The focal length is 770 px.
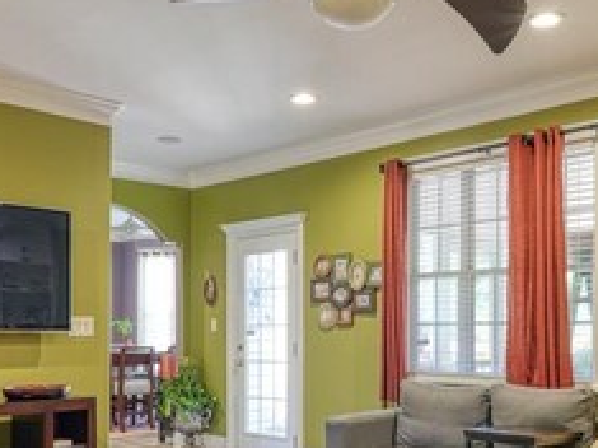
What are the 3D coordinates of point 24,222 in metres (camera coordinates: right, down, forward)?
(-1.67, 0.02, 4.86)

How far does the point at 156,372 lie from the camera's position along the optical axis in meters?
9.65

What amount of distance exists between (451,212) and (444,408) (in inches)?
57.8

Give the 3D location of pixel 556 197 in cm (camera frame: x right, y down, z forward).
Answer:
(158, -15, 465)

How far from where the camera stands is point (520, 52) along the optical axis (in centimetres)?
433

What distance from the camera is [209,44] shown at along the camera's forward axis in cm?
430

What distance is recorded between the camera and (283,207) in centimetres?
671

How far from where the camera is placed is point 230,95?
17.0 feet

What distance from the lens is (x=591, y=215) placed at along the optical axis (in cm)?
456

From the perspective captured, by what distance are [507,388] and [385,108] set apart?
214 centimetres

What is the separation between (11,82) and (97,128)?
2.06ft

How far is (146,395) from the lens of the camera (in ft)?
31.3

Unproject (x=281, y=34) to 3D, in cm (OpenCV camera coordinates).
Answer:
(-8, -96, 414)

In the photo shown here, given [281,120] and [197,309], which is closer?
[281,120]

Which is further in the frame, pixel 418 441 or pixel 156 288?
pixel 156 288

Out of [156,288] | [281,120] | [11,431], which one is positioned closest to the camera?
[11,431]

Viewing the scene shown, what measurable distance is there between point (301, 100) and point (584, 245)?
6.82 ft

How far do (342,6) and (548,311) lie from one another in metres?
2.86

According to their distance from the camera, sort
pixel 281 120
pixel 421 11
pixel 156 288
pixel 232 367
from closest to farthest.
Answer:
1. pixel 421 11
2. pixel 281 120
3. pixel 232 367
4. pixel 156 288

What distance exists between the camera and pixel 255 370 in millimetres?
6911

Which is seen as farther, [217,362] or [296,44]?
[217,362]

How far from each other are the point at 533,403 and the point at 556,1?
7.03ft

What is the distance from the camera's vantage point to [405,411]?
4886 millimetres
